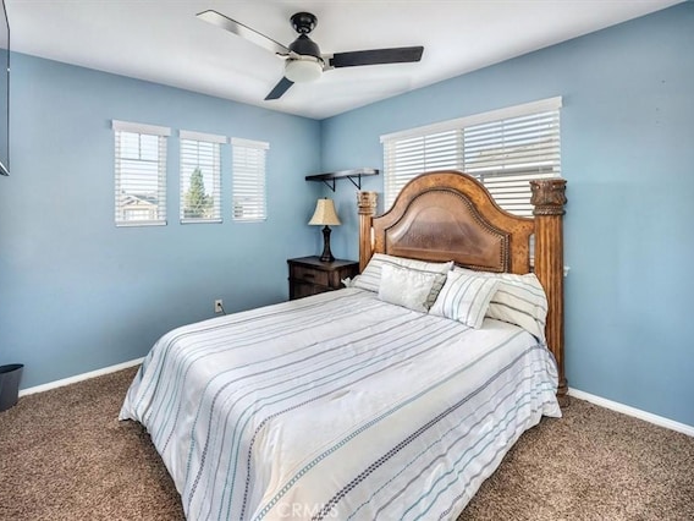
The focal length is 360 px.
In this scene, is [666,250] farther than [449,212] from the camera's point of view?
No

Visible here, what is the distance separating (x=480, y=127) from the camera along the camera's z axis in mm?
3146

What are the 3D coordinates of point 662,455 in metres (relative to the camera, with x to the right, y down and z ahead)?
(1.75, 1.08, 2.07)

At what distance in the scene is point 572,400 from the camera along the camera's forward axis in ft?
8.73

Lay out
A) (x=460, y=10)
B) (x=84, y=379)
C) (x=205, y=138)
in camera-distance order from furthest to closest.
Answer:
(x=205, y=138) > (x=84, y=379) > (x=460, y=10)

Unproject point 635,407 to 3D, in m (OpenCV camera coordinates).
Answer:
(1.92, 0.98, 2.48)

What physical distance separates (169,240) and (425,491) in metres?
3.08

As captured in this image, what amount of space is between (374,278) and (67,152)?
278cm

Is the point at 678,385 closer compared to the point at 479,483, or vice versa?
the point at 479,483

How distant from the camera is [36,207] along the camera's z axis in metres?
2.72

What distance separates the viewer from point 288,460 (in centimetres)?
116

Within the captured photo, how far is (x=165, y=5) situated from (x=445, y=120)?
7.72 ft

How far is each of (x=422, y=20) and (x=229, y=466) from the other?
2.67m

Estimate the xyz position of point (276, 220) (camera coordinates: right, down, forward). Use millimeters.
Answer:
(-848, -477, 4302)

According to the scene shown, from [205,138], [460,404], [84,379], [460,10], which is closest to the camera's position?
[460,404]

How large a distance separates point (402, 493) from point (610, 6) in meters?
2.88

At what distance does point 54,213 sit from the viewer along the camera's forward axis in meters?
2.80

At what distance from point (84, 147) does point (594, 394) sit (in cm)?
438

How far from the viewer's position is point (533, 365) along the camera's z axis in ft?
7.56

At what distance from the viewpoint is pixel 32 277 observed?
2.73 metres

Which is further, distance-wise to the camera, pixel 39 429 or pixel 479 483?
pixel 39 429

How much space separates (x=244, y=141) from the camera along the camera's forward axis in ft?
12.9

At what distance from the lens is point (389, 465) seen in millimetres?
1252
